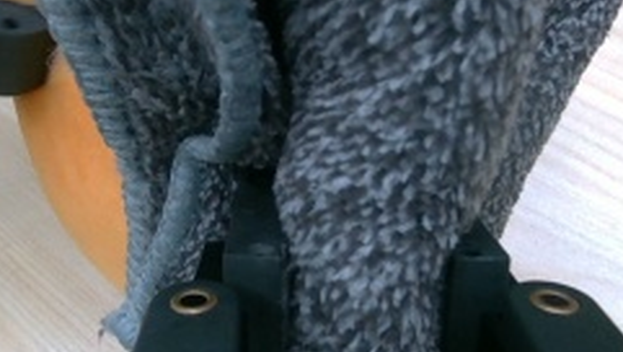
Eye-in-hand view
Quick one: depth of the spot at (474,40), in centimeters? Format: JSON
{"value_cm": 6.5}
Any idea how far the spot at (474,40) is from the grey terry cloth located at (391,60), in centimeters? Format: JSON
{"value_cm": 1.0}
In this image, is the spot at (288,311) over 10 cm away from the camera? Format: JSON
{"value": false}
